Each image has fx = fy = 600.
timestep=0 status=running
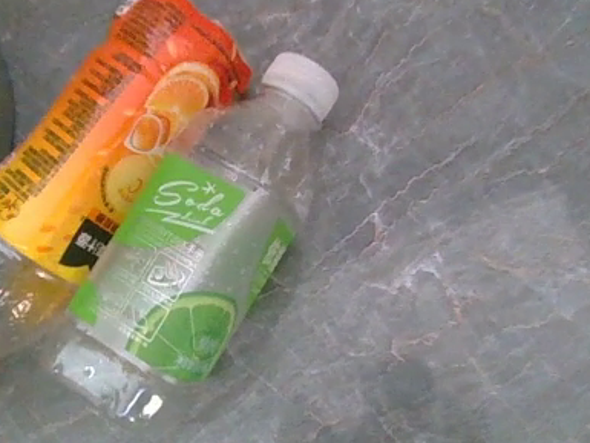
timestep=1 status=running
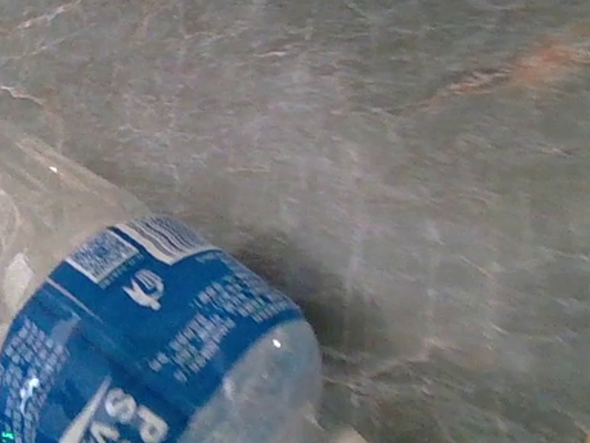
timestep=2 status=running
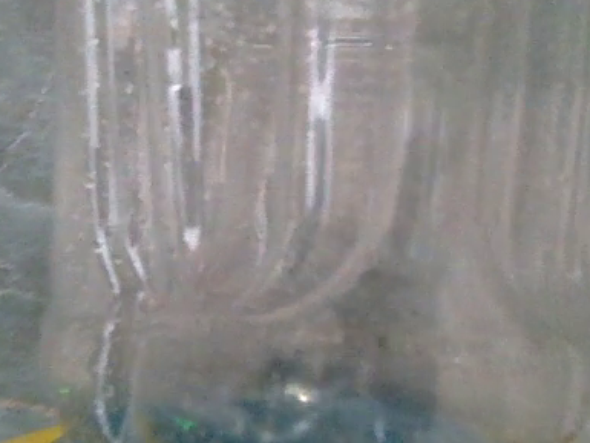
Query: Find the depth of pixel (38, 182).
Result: 10.6 cm
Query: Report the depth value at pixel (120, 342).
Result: 10.5 cm
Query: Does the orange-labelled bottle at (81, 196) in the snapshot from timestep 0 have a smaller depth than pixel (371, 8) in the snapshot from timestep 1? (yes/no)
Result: no
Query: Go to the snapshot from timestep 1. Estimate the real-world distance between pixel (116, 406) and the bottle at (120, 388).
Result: 0.3 cm
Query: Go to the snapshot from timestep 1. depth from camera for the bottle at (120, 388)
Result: 11.0 cm
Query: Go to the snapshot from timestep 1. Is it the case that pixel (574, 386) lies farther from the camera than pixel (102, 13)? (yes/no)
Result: no
